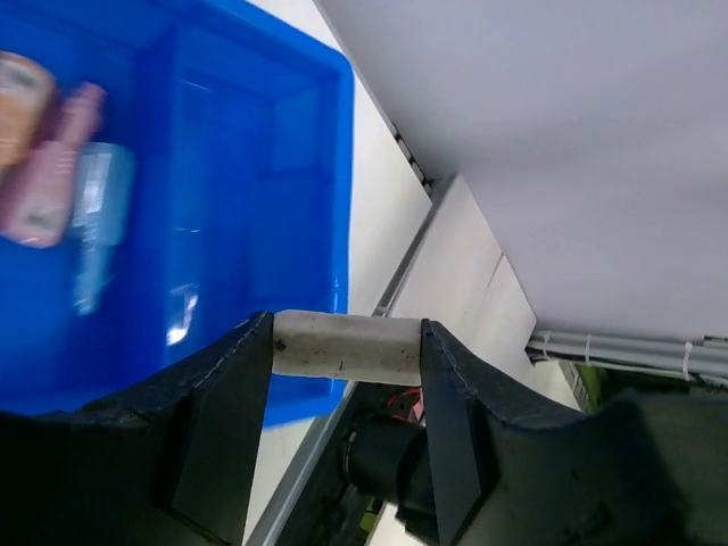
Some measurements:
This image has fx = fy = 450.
> Give me the depth of the surface at (669, 57). [centimeters] Number only.
31.2
> Find the depth of the surface at (529, 395). [centimeters] Number only.
8.3
> Work out how far the surface at (706, 98) is from the camera's viewpoint. [centimeters] Number only.
32.3
> So how far away from us is the surface at (266, 331) in this picture, in centimeters? Number only.
13.4
> How much more remote from the camera is the surface at (572, 337) than the surface at (67, 266), in centimeters? Number only.
38.6
> Looking at this photo, what's the depth of the surface at (587, 311), in centimeters? Number only.
57.4
> Quick check: how far is the surface at (67, 266) from the surface at (529, 395), in centimeters? Number only.
22.7
